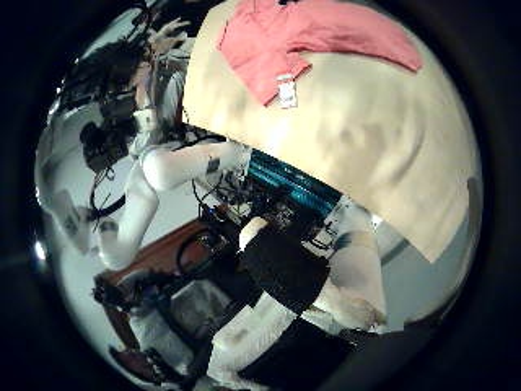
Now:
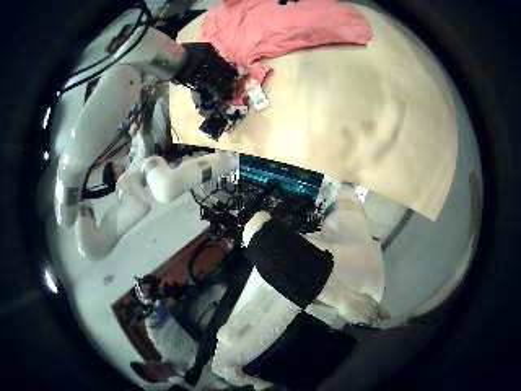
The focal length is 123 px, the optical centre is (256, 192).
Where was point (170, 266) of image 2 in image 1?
[156, 248]
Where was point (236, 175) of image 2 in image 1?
[245, 170]
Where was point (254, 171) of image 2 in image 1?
[265, 171]
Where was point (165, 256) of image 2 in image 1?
[155, 236]
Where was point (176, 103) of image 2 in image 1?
[194, 81]
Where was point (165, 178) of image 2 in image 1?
[165, 163]
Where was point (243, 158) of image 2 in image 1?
[255, 155]
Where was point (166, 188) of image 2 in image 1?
[167, 175]
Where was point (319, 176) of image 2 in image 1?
[334, 192]
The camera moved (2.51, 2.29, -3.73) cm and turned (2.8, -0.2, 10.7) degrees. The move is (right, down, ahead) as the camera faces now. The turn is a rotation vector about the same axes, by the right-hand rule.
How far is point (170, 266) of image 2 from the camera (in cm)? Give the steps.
Match in image 1: (156, 248)
Lens distortion: too large to triangulate
Depth ≈ 124.4 cm
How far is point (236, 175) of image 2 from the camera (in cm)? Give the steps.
Match in image 1: (245, 170)
Lens distortion: small
Without the rotation = (245, 170) rotated by (-2.8, 0.2, -10.7) degrees = (242, 178)
Disparity in x = 242 - 236 = 6 px, too small to triangulate
Depth ≈ 52.7 cm
